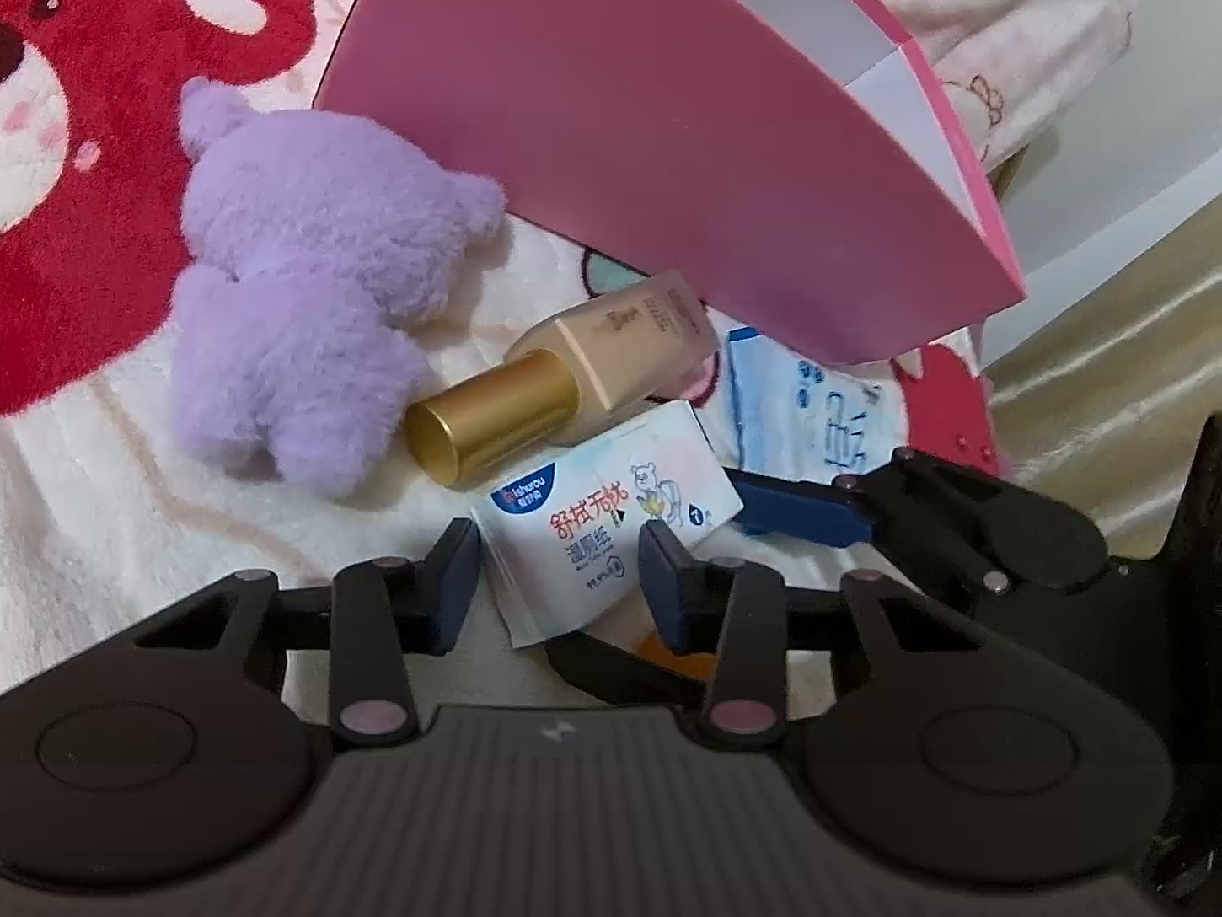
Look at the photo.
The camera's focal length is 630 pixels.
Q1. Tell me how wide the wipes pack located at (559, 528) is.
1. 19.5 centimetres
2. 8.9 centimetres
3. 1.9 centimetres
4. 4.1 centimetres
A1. 4

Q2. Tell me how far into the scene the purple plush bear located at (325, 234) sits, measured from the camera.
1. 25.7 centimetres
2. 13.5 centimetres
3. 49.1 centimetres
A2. 2

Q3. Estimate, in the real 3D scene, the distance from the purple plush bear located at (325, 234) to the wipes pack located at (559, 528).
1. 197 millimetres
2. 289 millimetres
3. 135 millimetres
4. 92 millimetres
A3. 4

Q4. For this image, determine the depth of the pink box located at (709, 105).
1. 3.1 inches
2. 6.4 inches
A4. 2

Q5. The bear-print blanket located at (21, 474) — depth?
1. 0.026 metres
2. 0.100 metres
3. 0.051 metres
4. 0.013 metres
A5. 2

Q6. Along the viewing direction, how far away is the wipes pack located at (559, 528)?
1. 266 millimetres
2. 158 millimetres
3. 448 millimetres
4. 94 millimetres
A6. 2

